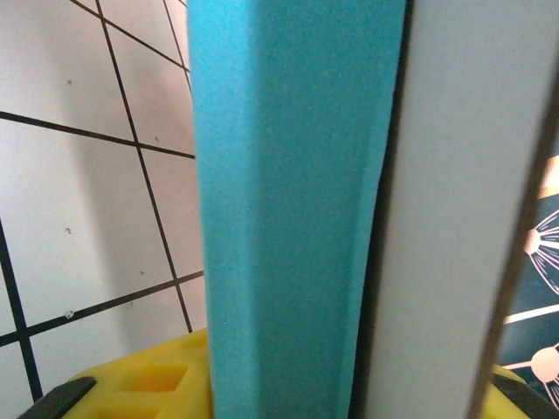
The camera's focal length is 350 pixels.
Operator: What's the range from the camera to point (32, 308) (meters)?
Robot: Estimated at 0.145 meters.
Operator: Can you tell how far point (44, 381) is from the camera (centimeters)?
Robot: Maybe 14.0 centimeters.
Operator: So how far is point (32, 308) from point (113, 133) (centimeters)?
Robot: They're about 12.1 centimeters apart.
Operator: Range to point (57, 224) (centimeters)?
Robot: About 16.7 centimeters.
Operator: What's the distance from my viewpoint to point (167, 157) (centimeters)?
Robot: Depth: 26.9 centimeters.
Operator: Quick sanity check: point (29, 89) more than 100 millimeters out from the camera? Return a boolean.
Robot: true
